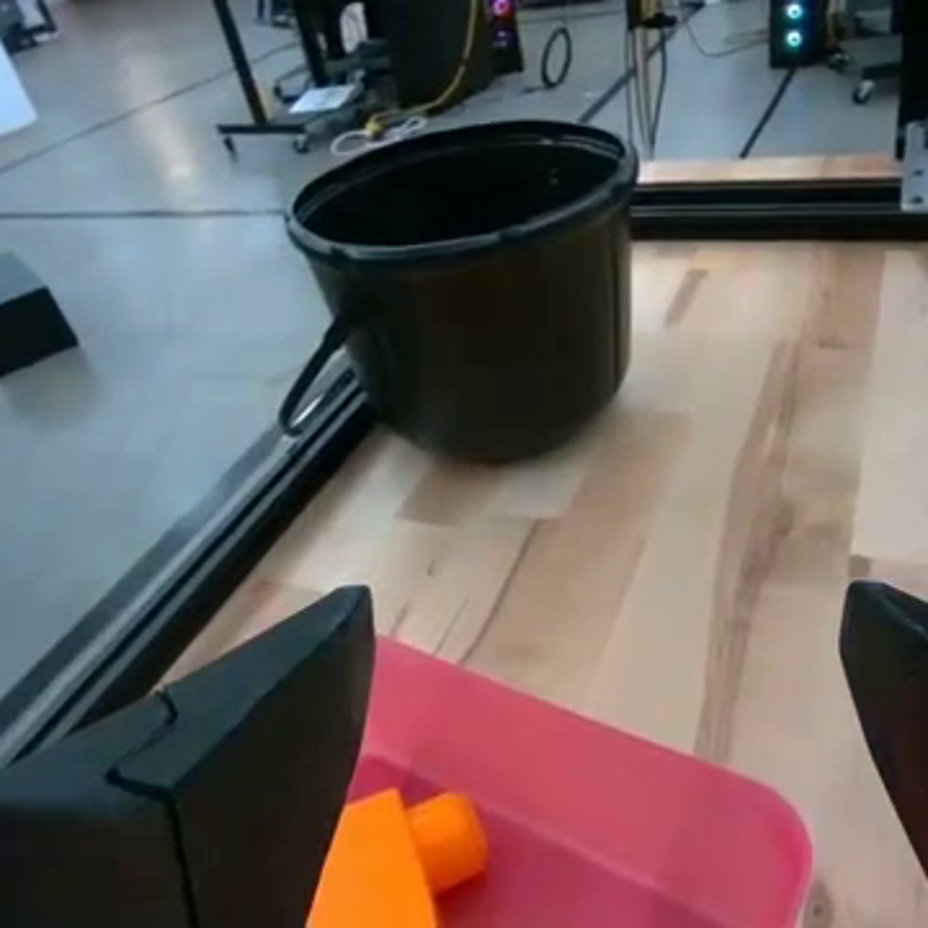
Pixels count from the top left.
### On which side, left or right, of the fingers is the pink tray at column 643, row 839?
right

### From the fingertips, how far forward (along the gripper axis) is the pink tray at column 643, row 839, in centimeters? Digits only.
10.1

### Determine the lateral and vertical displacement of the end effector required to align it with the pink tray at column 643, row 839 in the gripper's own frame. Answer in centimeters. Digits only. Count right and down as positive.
[2.1, 13.4]

